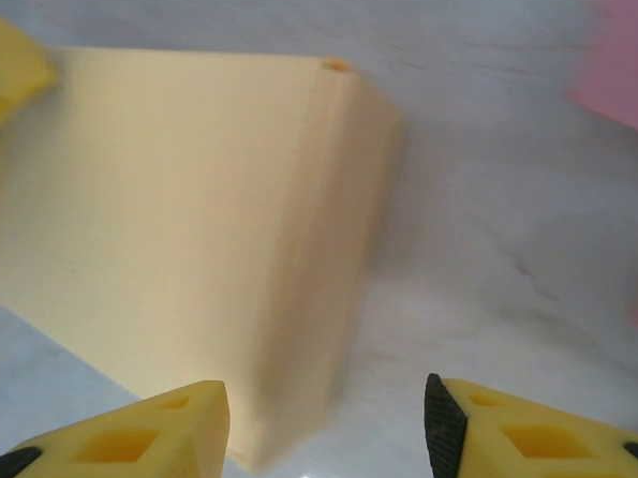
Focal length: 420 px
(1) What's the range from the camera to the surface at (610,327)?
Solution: That's 4.0in.
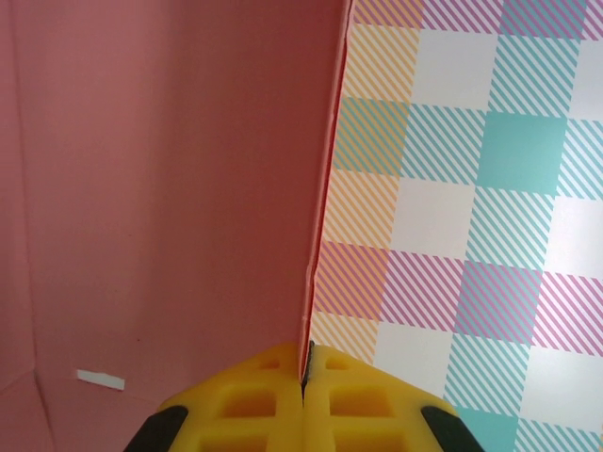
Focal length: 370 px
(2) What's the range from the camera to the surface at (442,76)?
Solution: That's 16.9in.
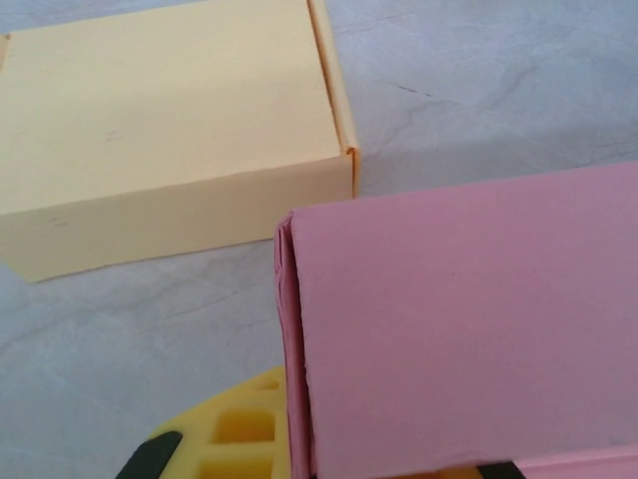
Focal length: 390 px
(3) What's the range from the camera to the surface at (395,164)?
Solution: That's 7.3in.
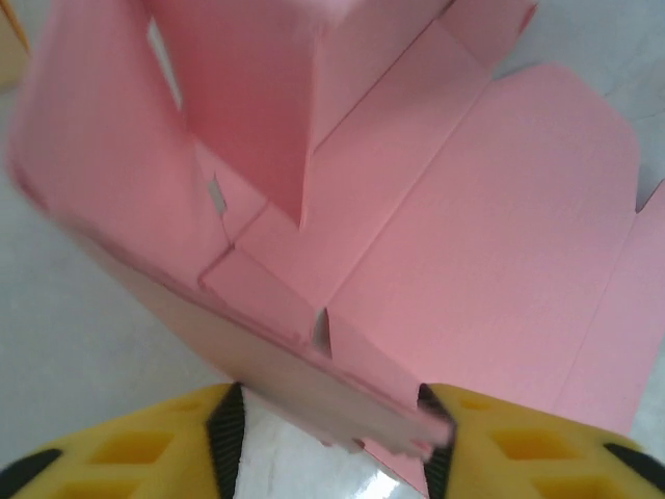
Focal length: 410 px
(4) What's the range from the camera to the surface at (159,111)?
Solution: That's 3.0in.
